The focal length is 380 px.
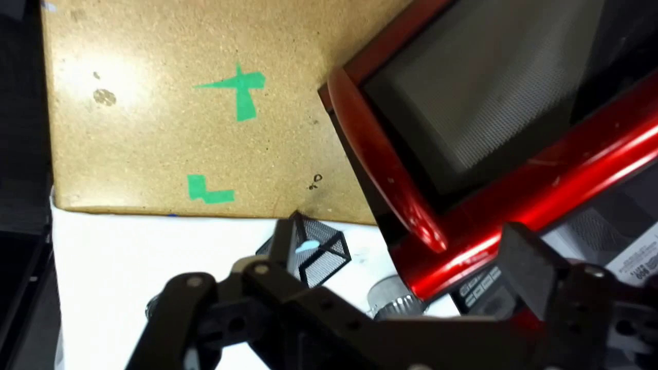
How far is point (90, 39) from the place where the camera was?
364 mm

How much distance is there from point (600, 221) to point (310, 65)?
1.181 feet

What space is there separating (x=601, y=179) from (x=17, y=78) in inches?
53.64

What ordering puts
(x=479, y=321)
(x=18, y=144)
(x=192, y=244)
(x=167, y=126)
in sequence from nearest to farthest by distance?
1. (x=479, y=321)
2. (x=167, y=126)
3. (x=192, y=244)
4. (x=18, y=144)

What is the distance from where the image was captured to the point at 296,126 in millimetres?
492

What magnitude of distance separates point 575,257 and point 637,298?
0.302 metres

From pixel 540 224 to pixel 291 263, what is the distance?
20.9 cm

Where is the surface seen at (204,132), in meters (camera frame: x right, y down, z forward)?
(-0.154, -0.067, 0.465)

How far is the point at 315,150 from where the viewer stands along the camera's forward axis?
1.723 ft

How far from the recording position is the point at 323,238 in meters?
0.607

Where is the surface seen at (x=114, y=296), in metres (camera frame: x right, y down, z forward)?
(-0.353, 0.181, 0.619)

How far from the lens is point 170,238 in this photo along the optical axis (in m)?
0.564

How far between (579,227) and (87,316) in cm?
73.4

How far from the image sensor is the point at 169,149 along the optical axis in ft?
1.537

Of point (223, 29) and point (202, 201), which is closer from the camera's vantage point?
point (223, 29)

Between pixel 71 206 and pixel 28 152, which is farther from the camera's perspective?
pixel 28 152

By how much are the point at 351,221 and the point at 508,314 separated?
0.301 m

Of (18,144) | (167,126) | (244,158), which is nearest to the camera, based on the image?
(167,126)

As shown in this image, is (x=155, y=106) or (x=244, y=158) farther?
(x=244, y=158)

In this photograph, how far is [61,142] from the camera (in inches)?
16.79

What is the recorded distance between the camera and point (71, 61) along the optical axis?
37.4 centimetres

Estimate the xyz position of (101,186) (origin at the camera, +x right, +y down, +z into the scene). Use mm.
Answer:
(-289, 0, 477)

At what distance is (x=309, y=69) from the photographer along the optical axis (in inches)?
17.43
